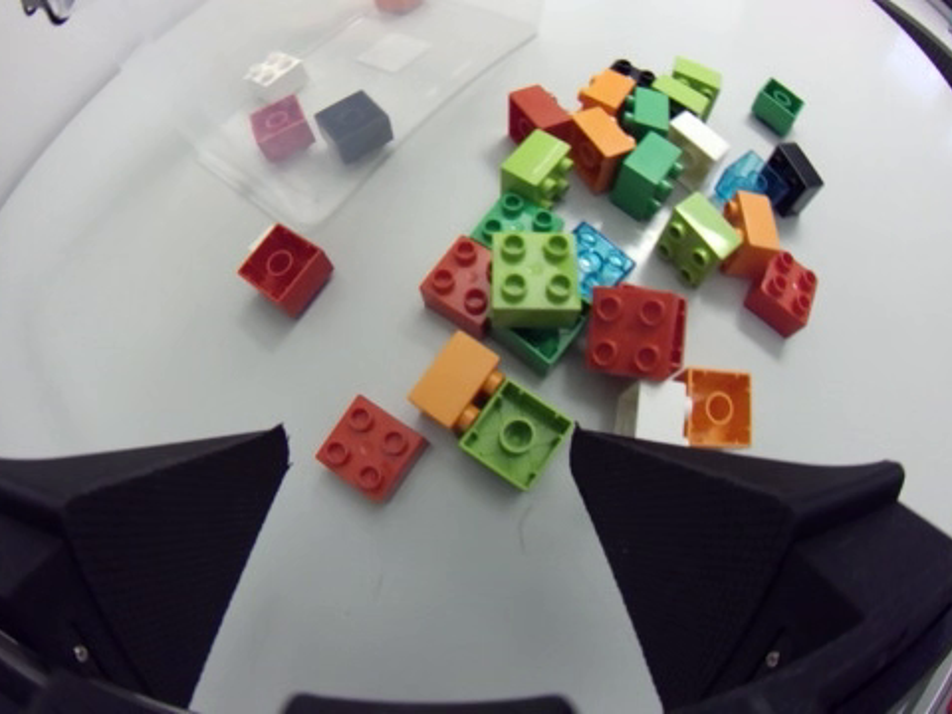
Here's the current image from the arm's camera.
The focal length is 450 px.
The flat red brick near <369, 445> is fixed in place; which horizontal direction should the lime brick near <514, 425> be shifted to reach it? -> Left.
Looking at the gripper camera image, is the flat red brick near <369, 445> narrower than 4.4 centimetres? -> Yes.
